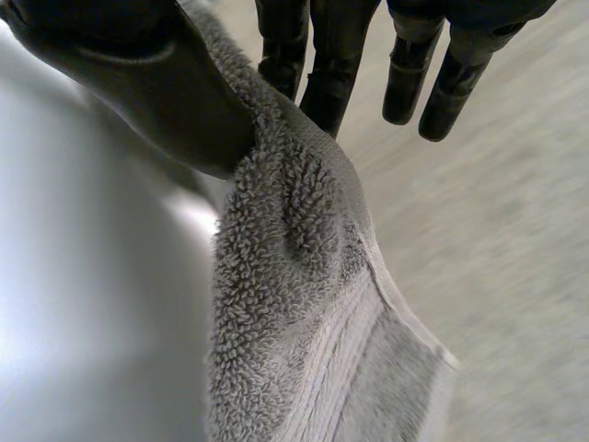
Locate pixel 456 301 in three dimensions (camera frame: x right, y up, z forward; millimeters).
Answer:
(245, -124, 534)

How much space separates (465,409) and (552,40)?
55.9 centimetres

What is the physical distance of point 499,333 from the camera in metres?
0.505

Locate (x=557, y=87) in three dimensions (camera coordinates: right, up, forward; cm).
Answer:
(39.1, 19.1, 52.8)

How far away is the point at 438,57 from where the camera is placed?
2.003 feet

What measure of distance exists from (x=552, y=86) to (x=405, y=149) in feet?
0.737

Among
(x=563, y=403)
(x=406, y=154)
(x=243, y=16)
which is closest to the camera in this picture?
(x=563, y=403)

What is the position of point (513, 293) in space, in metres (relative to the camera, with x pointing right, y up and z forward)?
(0.314, -0.106, 0.506)

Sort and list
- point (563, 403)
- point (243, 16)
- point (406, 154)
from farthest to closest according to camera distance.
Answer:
point (243, 16), point (406, 154), point (563, 403)

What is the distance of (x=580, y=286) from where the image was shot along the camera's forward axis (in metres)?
0.476

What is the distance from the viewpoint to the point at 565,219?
49.6cm

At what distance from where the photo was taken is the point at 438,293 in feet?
1.795

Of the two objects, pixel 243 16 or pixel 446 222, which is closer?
pixel 446 222

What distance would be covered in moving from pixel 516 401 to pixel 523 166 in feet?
1.076

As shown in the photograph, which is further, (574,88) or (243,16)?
(243,16)

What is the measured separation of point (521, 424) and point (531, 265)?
0.212 meters

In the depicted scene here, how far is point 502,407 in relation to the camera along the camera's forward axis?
0.489 m

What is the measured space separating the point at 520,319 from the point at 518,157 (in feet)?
0.764

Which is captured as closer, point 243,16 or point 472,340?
point 472,340

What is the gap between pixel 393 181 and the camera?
605mm

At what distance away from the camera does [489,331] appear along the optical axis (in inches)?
20.10

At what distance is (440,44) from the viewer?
2.013 ft

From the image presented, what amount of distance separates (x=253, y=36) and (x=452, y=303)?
26.13 inches
